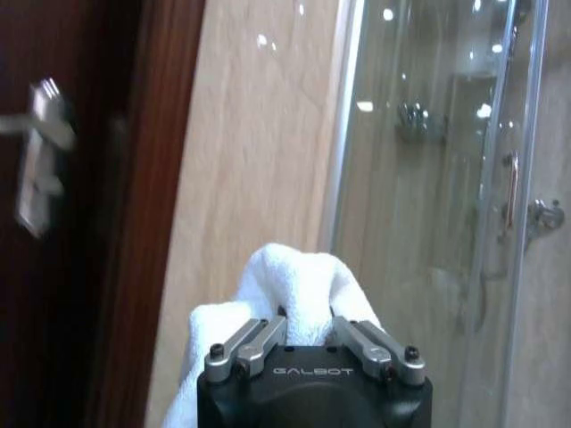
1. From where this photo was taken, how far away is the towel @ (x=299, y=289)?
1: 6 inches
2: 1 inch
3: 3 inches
1: 6 inches
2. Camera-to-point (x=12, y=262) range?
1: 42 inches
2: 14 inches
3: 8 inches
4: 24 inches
2: 14 inches
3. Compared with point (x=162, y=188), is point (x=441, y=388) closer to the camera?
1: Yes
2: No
2: No
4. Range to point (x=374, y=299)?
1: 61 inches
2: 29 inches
2: 29 inches
